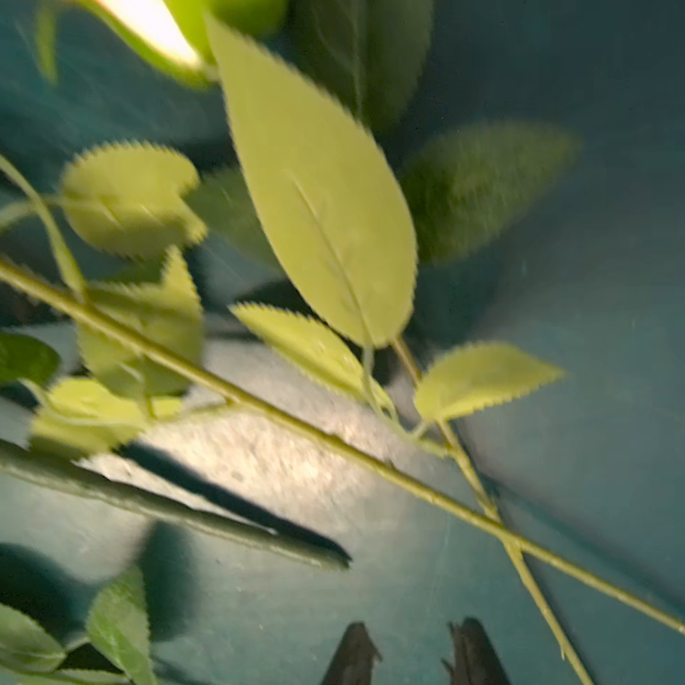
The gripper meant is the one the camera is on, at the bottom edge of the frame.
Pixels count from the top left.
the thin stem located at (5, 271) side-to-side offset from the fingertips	left 10.8 centimetres
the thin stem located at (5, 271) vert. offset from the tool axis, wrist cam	up 5.9 centimetres
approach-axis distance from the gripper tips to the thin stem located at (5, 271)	5.9 centimetres
